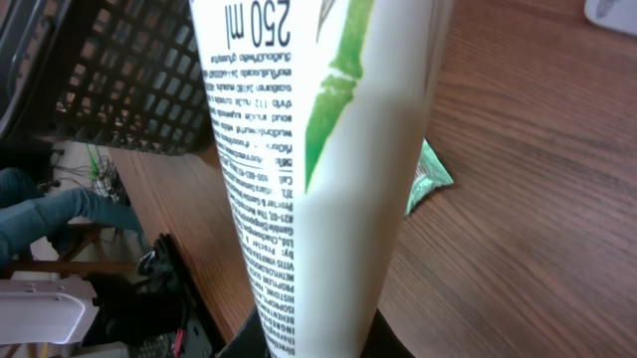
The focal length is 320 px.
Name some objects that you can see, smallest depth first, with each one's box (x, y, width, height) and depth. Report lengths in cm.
- green plastic packet: [405, 139, 49, 76]; 34.6 cm
- dark plastic basket: [3, 0, 209, 155]; 41.7 cm

